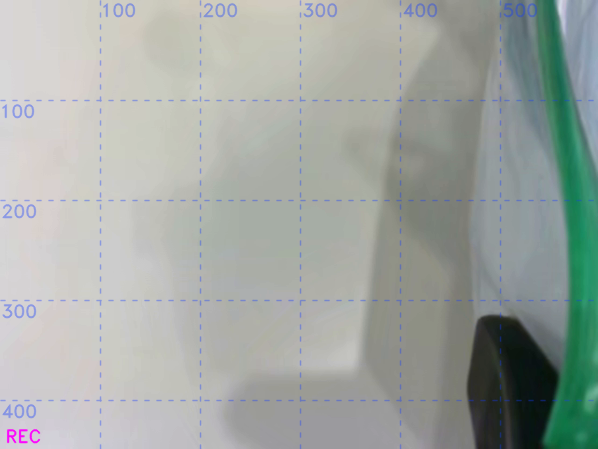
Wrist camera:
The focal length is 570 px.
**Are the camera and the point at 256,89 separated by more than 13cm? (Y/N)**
Y

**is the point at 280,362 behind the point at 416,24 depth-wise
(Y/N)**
N

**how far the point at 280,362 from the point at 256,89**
A string stretched from the point at 280,362 to the point at 256,89 would measure 11.6cm.

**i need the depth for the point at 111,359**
In this image, the depth of the point at 111,359 is roughly 22.0cm.

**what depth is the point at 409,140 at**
From where the picture was taken, the point at 409,140 is about 24.0cm away.

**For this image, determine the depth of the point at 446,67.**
Along the camera's viewing axis, the point at 446,67 is 24.8cm out.

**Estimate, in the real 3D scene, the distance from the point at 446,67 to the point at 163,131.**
Taking depth into account, the point at 446,67 and the point at 163,131 are 12.4cm apart.

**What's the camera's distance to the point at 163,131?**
In this image, the depth of the point at 163,131 is roughly 24.4cm.

